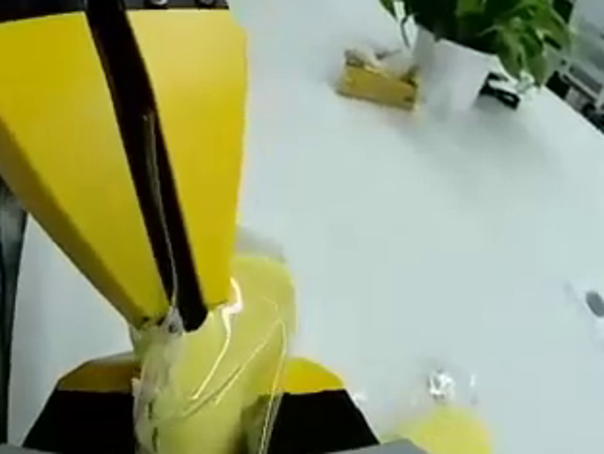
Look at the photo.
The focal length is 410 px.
depth reading for the white table at x=506, y=220: 494 millimeters
distance camera to the spot at pixel x=414, y=237: 437 millimeters
the spot at pixel x=389, y=376 depth (from camera): 314 millimeters
